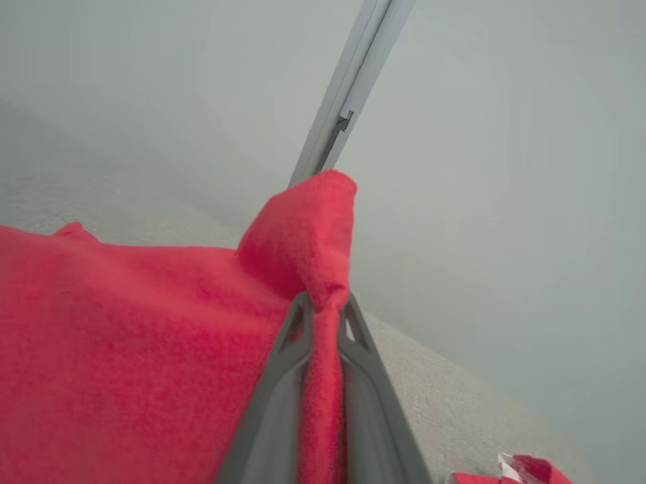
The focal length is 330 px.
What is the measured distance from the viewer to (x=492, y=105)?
511 millimetres

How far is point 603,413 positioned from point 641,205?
39.9cm

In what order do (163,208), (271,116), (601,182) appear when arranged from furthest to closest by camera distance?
1. (271,116)
2. (601,182)
3. (163,208)

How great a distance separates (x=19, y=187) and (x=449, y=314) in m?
0.64

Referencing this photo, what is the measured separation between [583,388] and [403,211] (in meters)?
0.47

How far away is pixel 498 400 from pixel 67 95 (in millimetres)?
954

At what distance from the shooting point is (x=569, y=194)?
1.689 ft

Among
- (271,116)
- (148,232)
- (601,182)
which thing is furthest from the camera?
(271,116)

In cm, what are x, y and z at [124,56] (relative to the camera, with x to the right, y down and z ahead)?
(-38.1, -35.6, 64.7)

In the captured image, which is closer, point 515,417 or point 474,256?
point 515,417

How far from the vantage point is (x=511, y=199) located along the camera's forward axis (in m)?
0.54

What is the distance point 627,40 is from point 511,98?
150 mm

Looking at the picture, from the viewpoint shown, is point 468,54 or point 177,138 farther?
point 177,138

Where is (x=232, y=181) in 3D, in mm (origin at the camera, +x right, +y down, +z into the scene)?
(-181, -120, 669)

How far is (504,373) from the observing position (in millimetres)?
629

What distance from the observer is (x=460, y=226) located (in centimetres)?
57.2

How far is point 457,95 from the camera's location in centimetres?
51.9

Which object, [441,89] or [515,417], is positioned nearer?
[515,417]

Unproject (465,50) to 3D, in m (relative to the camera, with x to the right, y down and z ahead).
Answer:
(0.206, -0.276, 0.500)

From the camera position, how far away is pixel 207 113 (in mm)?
639

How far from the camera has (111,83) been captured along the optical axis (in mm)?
673

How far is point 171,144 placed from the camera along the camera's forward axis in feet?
2.23

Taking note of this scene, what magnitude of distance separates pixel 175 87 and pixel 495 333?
757 mm
